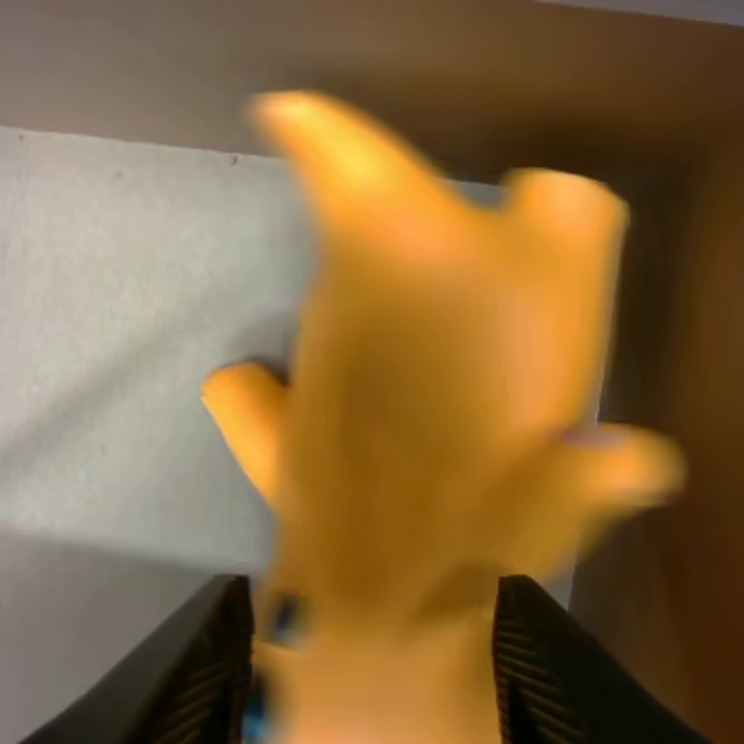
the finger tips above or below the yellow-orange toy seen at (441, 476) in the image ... below
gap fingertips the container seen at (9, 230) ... 6in
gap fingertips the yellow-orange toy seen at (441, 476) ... 1in
